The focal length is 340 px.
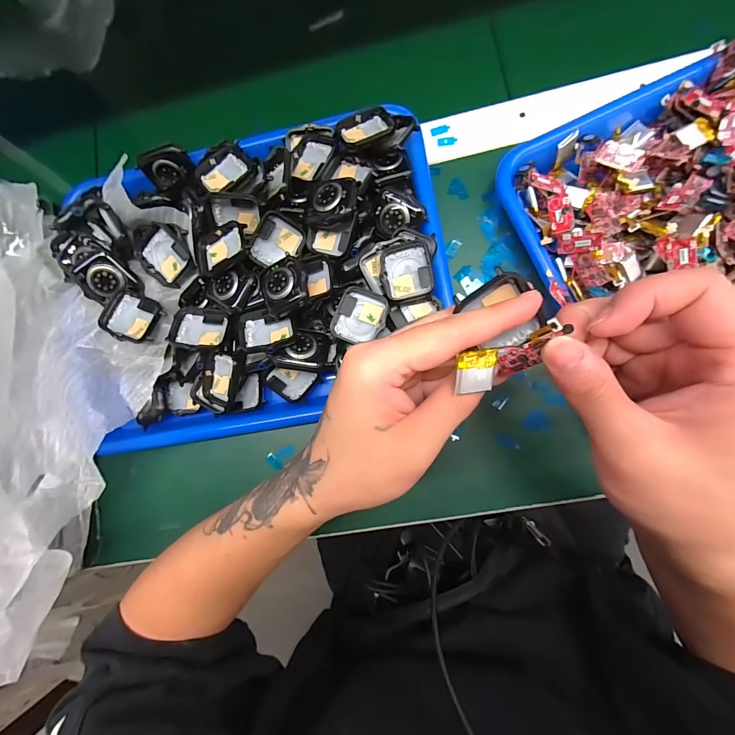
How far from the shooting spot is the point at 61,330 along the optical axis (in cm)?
28.9

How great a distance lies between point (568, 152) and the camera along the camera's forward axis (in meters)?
0.272

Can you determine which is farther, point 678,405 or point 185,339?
point 185,339

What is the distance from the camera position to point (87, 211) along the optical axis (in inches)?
11.19

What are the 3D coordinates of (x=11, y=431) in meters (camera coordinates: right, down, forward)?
(-0.268, 0.048, 0.258)

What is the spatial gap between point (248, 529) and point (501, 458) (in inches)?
7.71

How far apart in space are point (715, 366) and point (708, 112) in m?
0.245

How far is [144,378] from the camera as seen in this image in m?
0.277

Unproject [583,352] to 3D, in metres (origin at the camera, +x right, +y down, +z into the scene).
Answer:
(0.096, -0.007, 0.152)

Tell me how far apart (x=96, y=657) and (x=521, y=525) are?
1.267 feet

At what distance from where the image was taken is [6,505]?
240 millimetres

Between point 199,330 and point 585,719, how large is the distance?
396 mm

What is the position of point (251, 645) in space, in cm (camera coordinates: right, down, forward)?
(-10.5, 25.2, 31.0)

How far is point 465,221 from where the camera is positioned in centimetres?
30.0

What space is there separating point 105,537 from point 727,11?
2.850ft

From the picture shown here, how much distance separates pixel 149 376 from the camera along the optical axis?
0.279 metres

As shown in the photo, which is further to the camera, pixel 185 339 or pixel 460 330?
pixel 185 339

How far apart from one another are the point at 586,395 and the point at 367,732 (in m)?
0.291

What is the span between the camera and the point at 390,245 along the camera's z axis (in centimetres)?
26.6

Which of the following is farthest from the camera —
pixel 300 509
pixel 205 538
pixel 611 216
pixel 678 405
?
pixel 611 216

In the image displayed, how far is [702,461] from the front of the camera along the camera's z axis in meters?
0.136

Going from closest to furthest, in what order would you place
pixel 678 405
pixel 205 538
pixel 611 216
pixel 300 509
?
pixel 678 405 → pixel 300 509 → pixel 205 538 → pixel 611 216

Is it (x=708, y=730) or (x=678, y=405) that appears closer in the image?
(x=678, y=405)
